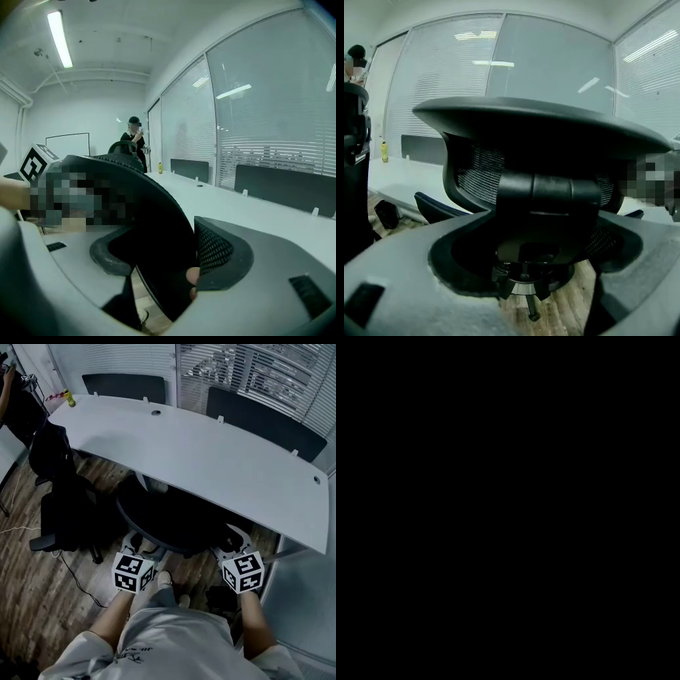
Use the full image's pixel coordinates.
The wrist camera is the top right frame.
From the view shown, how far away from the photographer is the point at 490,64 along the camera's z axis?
816mm

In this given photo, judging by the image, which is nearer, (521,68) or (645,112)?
(645,112)

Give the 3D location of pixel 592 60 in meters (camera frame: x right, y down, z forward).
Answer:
(0.741, -1.065, 0.696)

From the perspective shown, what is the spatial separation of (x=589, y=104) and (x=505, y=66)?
839mm

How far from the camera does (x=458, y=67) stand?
83.4cm

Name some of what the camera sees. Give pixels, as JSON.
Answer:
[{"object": "backrest", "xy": [524, 124]}]

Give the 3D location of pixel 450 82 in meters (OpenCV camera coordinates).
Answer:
(-0.595, -0.733, 0.877)

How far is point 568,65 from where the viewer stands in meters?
0.750

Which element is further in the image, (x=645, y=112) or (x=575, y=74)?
(x=575, y=74)

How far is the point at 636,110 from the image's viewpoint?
21.48 inches

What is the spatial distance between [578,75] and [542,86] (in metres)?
0.381

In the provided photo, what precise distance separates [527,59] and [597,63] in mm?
720

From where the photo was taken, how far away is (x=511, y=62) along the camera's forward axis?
0.796m

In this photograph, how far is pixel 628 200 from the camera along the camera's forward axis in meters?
0.528

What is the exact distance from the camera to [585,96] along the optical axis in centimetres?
81.3

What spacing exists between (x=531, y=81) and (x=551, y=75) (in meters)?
0.196

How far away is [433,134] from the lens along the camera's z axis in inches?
39.41
